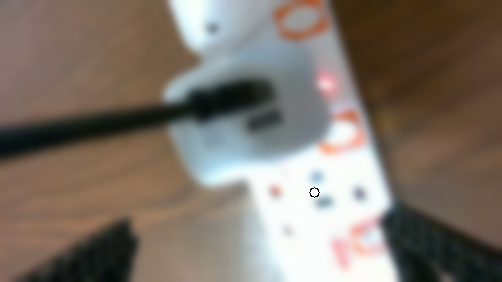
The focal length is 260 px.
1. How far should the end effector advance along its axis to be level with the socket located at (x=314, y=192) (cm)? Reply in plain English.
That'd be 3.3 centimeters.
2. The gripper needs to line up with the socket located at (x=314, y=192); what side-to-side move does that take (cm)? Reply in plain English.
My estimate is 3.3 centimeters right.
